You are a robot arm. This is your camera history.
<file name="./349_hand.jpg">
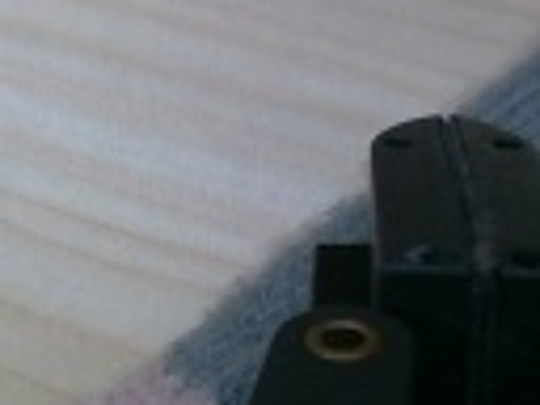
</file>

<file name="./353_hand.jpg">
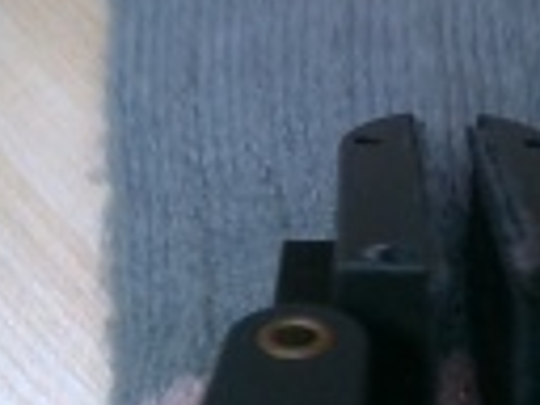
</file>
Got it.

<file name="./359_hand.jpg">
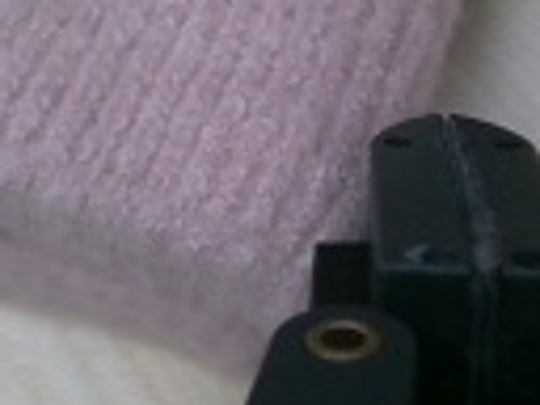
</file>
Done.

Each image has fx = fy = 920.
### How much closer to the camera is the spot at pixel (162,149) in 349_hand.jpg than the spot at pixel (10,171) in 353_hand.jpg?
33 mm.

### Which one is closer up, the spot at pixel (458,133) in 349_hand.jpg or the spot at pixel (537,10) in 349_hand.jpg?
The spot at pixel (458,133) in 349_hand.jpg.

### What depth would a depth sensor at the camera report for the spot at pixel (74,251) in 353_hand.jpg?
161 mm.

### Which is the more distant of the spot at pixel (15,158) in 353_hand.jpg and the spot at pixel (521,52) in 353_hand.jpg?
The spot at pixel (15,158) in 353_hand.jpg.

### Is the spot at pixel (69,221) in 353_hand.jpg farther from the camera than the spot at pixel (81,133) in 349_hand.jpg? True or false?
True.

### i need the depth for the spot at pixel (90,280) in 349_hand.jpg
131 mm.

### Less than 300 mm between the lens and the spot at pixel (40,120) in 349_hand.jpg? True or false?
True.

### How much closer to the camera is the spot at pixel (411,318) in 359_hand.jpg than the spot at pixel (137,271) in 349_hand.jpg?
57 mm.

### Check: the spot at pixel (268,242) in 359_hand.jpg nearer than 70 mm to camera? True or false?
False.

